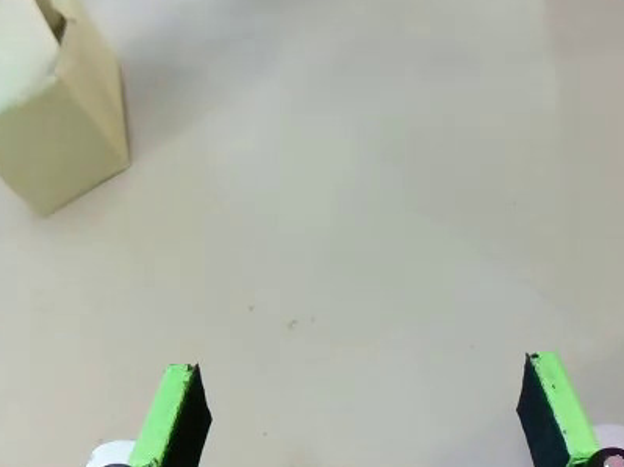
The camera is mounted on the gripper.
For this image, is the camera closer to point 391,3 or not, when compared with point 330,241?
No
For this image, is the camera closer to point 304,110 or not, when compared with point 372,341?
No
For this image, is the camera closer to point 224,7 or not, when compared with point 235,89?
No
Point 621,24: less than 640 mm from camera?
Yes
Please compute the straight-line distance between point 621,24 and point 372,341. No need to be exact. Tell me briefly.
Around 266 mm.
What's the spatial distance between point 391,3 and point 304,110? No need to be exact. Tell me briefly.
Roughly 124 mm.
